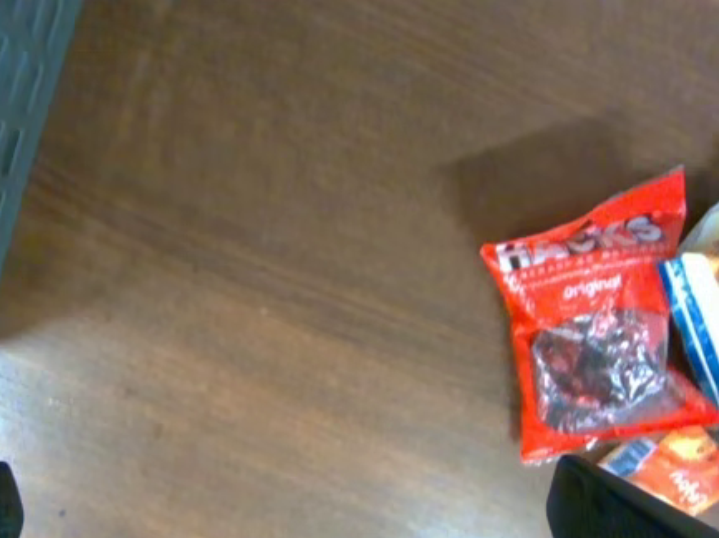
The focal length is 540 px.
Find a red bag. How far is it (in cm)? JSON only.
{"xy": [577, 278], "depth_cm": 30.3}
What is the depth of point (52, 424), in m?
0.364
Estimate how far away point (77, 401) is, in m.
0.362
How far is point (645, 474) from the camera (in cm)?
32.5
